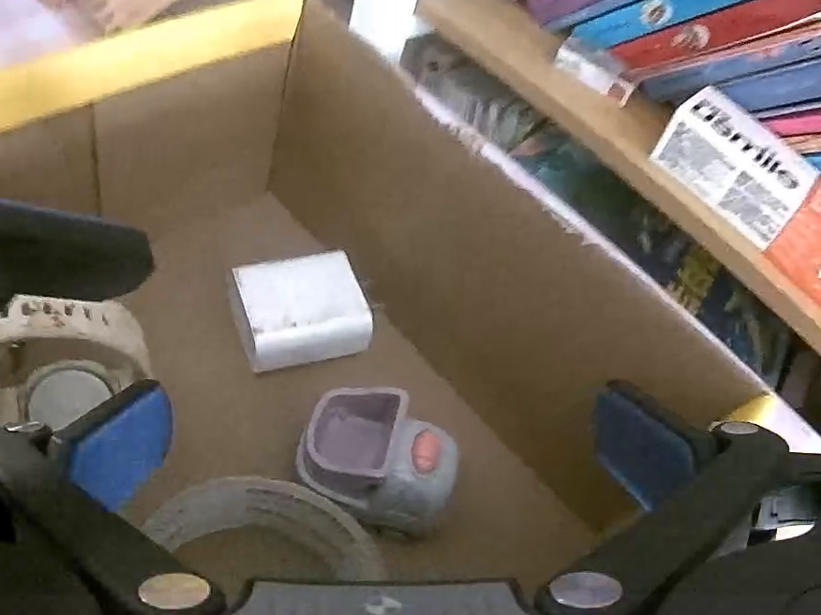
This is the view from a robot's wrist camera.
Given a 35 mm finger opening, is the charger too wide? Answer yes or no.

Yes.

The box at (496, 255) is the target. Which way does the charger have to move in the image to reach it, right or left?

Right.

